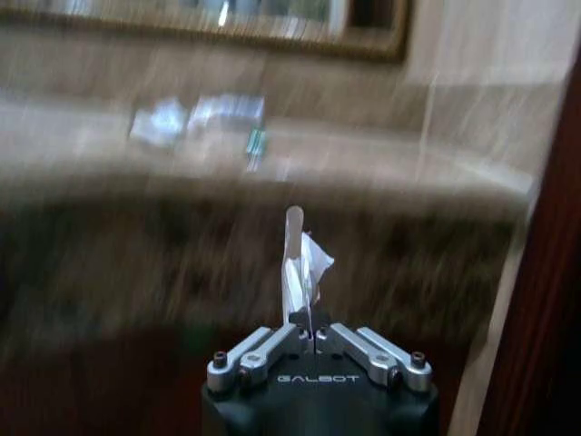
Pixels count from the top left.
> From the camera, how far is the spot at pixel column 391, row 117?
About 68.4 centimeters.
